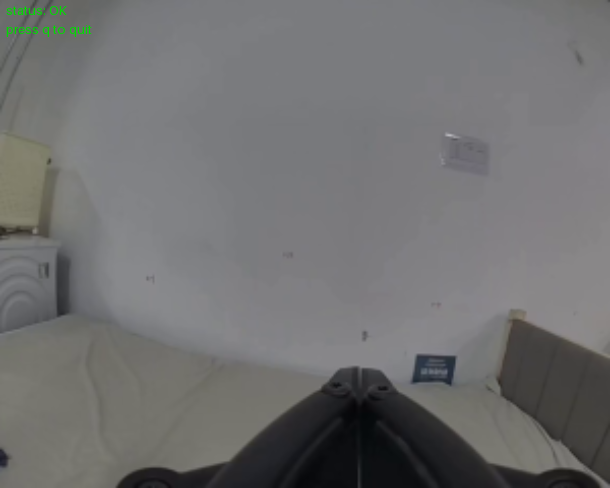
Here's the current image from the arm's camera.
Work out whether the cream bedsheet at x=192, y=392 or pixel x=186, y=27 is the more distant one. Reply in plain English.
The more distant is pixel x=186, y=27.

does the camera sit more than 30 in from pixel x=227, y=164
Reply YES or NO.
YES

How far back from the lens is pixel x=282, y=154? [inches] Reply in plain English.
Roughly 47.3 in from the viewpoint.

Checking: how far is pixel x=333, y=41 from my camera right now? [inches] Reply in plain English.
Approximately 46.2 in.

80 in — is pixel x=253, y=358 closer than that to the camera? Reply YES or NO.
YES

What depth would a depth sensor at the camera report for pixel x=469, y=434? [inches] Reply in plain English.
Estimated at 25.4 in.

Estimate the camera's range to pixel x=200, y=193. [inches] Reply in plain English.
It's roughly 49.3 in from the lens.

